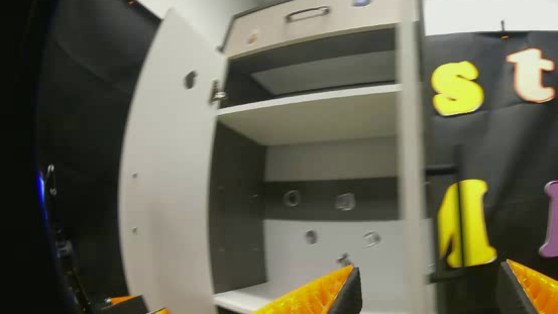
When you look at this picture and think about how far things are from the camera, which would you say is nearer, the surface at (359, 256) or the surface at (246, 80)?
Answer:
the surface at (359, 256)
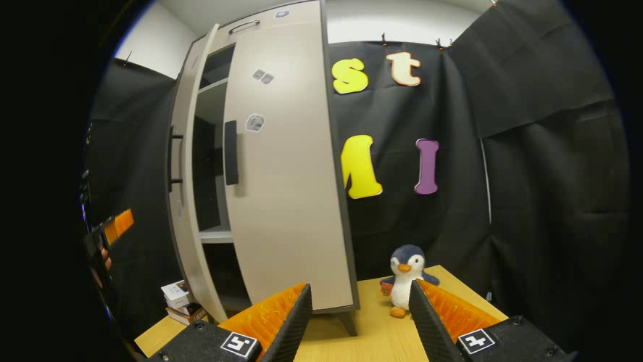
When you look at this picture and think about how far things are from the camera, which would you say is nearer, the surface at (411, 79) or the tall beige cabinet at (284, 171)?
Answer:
the tall beige cabinet at (284, 171)
